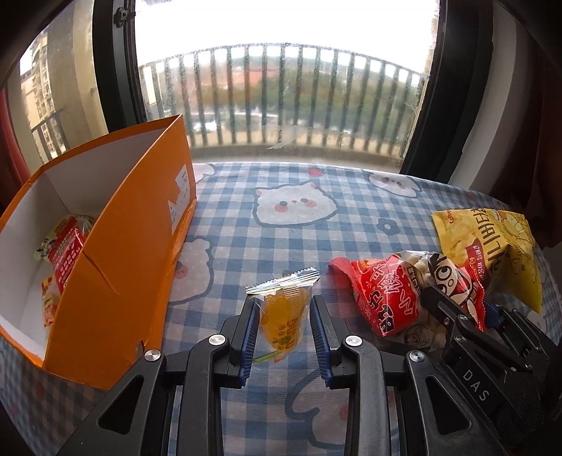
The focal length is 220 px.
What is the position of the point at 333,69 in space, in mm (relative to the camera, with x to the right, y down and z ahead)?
(111, -389, 354)

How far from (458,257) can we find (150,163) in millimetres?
313

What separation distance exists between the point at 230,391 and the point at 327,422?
77 mm

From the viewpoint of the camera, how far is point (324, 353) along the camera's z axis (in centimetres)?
7.5

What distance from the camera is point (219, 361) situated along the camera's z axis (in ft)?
0.232

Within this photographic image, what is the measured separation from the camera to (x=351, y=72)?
1.164 feet

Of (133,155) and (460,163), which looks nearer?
(133,155)

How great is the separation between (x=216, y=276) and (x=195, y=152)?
47.1 cm

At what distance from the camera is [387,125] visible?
1.475 ft

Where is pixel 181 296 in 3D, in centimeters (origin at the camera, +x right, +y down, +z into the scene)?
(-9.3, 4.7, 17.8)

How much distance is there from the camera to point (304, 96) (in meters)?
0.414

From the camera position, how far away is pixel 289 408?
0.124 m

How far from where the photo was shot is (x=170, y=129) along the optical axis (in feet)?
0.495

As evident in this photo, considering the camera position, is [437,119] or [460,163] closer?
[437,119]

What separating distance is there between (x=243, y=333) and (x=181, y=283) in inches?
5.07

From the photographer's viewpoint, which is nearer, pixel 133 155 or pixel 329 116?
pixel 133 155

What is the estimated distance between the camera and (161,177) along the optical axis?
0.146 metres

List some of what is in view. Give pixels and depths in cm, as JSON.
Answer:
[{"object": "blue checked counter cloth", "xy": [292, 246], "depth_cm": 22.1}]
